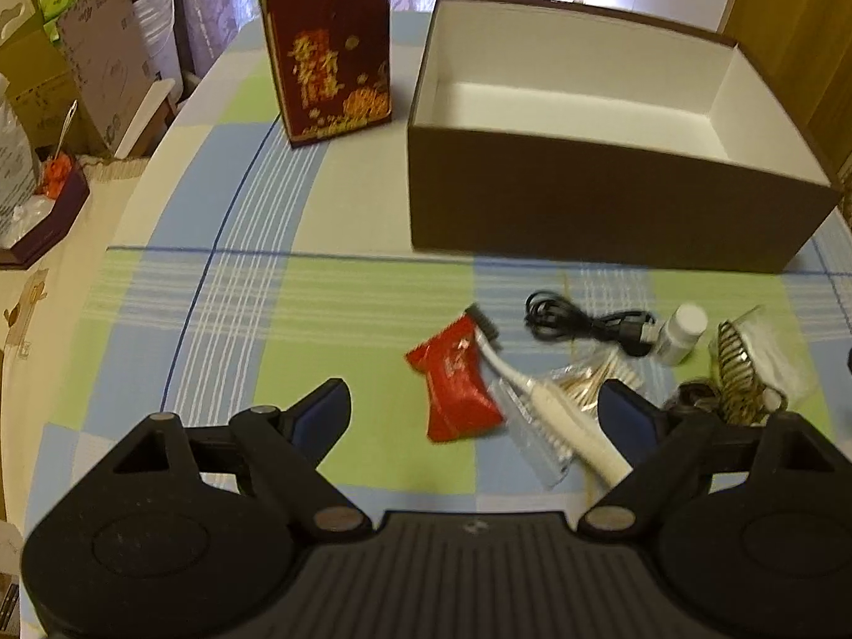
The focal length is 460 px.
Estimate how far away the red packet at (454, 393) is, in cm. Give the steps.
Actual size ≈ 6.7 cm
Opposite edges: (438, 334), (467, 437)
Size in pixels = √((467 - 438)² + (437 - 334)²) = 107 px
Distance = focal length × actual size / size in pixels = 460 × 6.7 / 107 = 28.8 cm
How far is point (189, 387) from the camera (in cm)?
28.1
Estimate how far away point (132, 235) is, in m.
0.352
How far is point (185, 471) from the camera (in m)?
0.066
